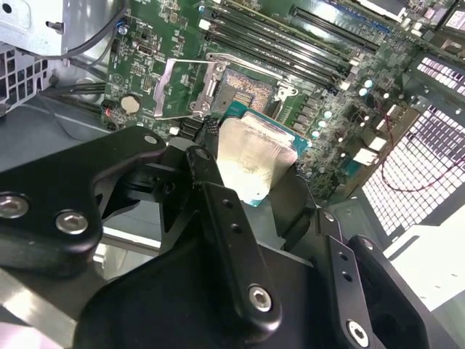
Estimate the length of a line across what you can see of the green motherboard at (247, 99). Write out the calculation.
Real size ~ 32.2 cm
Edge pixels: (105, 99), (402, 99)
Apparent size = 402 - 105 = 297 px
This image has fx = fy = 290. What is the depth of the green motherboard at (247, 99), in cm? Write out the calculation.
Depth = focal length * real size / apparent size = 290 * 32.2 / 297 = 31.4 cm
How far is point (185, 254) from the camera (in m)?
0.07
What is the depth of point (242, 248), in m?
0.07
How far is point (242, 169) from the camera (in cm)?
14.5
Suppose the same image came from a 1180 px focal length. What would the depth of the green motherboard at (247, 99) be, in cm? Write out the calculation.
Depth = focal length * real size / apparent size = 1180 * 32.2 / 297 = 127.9 cm
